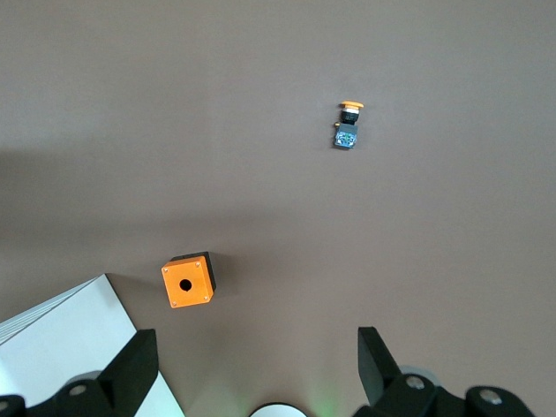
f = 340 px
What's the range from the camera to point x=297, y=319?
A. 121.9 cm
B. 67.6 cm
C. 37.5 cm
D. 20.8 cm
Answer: B
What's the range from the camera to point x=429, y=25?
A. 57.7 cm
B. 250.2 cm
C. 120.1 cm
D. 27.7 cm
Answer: A
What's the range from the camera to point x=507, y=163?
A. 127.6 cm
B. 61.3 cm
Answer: B
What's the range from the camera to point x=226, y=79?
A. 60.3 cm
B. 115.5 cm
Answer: A
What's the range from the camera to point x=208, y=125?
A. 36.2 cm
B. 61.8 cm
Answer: B
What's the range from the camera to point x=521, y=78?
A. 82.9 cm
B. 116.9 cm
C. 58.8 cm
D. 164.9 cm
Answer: C
